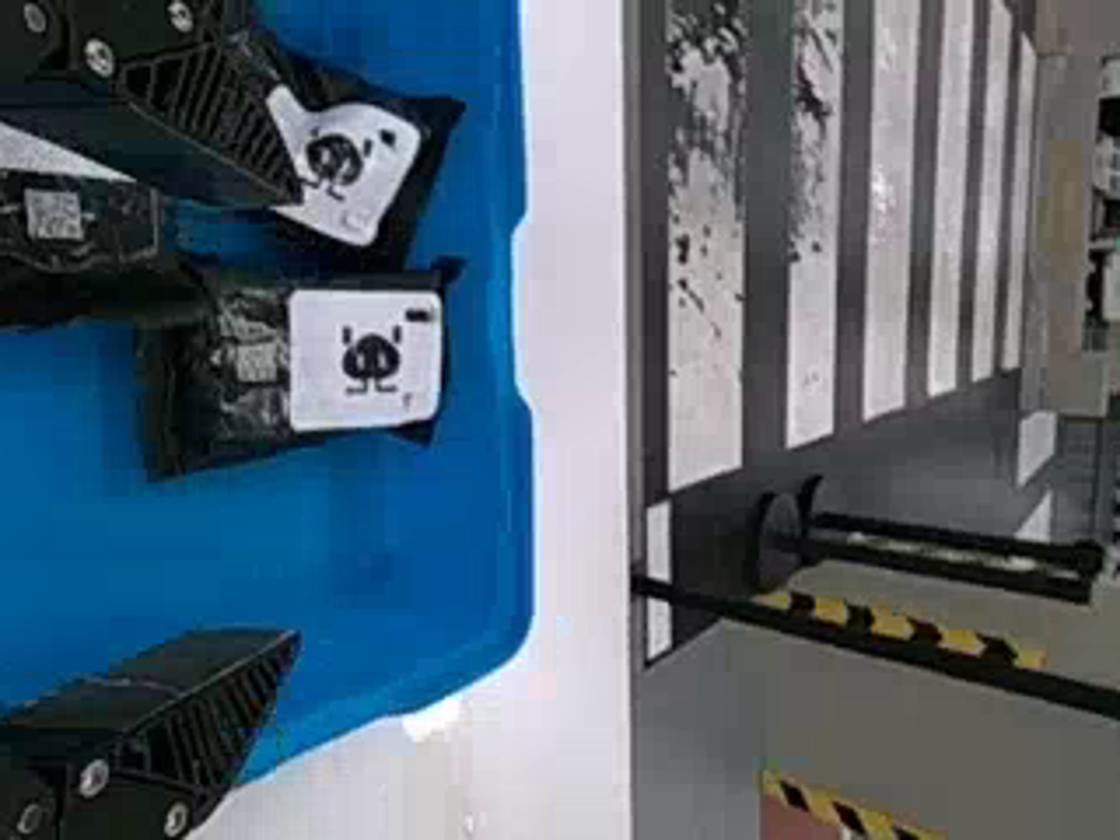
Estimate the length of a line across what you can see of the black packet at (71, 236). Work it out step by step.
Physical size ≈ 4.4 cm
Edges: (69, 175), (74, 319)
Size in pixels = sqrt((74 - 69)^2 + (319 - 175)^2) = 144 px
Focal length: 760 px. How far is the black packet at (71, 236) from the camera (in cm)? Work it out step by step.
Depth = focal length * physical size / size in pixels = 760 * 4.4 / 144 = 23.2 cm
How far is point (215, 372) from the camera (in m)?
0.271
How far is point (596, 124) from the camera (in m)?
0.483
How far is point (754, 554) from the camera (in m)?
2.374
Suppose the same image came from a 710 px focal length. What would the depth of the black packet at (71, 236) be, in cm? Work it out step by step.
Depth = focal length * physical size / size in pixels = 710 * 4.4 / 144 = 21.7 cm
